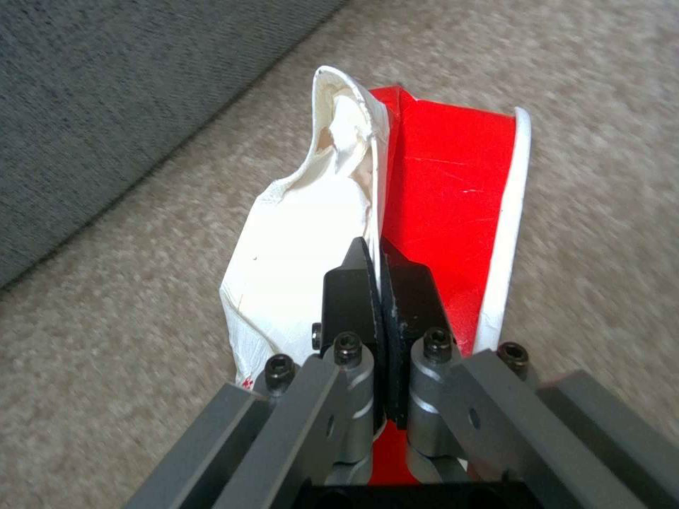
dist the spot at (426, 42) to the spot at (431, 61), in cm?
approximately 1.2cm

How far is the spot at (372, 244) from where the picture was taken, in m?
approximately 0.136m

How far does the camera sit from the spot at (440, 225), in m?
approximately 0.155m

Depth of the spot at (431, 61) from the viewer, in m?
approximately 0.188m

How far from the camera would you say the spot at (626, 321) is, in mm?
approximately 133mm

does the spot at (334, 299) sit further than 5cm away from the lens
yes

